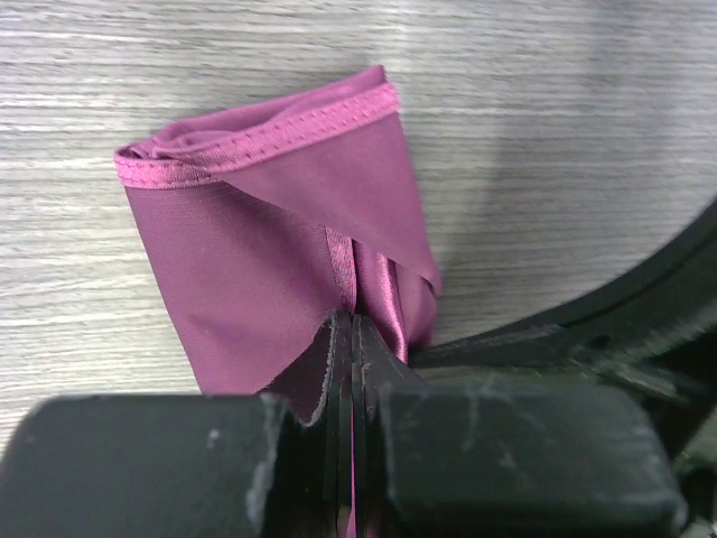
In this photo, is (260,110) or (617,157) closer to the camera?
(260,110)

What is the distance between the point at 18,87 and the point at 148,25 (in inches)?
1.61

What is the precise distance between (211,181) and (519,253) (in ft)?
0.360

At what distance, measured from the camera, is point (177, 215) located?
0.139 m

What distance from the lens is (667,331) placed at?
7.8 centimetres

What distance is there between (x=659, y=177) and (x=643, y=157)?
0.011m

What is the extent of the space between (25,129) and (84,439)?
0.437 feet

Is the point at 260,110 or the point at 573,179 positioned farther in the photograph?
the point at 573,179

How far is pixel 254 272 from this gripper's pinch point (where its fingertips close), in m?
0.037

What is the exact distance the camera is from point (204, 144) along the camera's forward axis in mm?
125

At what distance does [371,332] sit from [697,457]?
0.078 meters

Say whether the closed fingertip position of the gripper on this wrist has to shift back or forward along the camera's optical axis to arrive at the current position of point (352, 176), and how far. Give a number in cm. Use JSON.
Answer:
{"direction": "back", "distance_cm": 1.8}

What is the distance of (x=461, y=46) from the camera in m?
0.135

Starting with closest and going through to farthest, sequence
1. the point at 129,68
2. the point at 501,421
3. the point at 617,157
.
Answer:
the point at 501,421, the point at 129,68, the point at 617,157

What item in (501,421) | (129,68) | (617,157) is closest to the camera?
(501,421)

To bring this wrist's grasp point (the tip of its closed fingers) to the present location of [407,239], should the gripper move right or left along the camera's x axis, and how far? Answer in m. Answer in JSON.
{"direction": "right", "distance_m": 0.019}

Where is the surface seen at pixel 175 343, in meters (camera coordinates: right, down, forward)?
(-0.065, 0.026, 0.155)

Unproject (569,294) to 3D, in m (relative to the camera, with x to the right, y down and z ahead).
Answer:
(0.081, 0.009, 0.170)

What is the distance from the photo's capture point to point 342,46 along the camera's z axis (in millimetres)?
130

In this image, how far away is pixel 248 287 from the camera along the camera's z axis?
0.151 metres

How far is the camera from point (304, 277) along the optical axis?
0.153 metres

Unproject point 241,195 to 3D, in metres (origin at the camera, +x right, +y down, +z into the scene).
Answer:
(-0.037, -0.024, 0.139)

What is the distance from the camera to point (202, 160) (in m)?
0.126

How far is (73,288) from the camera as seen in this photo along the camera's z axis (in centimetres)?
14.4

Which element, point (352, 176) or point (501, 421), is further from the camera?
point (352, 176)

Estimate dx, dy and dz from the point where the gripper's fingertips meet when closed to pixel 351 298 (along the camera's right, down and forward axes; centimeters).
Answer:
(0.0, -0.9, 0.7)

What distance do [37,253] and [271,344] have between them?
0.265ft
